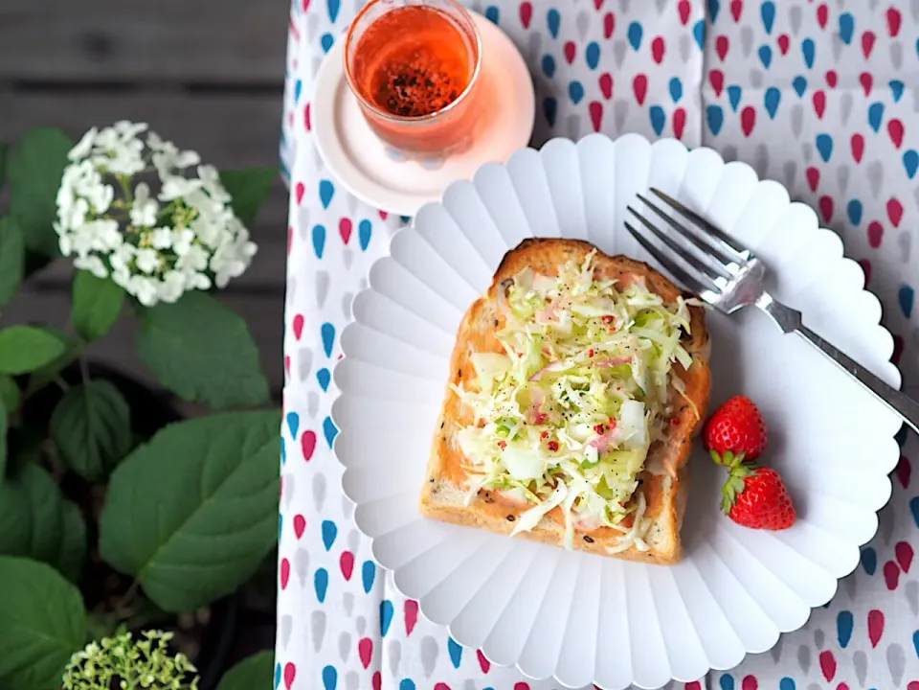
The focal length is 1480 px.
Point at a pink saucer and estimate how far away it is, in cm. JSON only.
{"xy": [413, 175], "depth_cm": 68.4}
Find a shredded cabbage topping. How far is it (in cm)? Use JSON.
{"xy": [574, 400], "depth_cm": 63.3}
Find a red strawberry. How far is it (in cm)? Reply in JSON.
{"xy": [757, 498], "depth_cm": 62.1}
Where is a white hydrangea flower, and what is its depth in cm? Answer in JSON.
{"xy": [148, 217], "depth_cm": 66.6}
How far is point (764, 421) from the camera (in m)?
0.65
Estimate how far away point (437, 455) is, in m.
0.65
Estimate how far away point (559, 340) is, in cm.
64.3
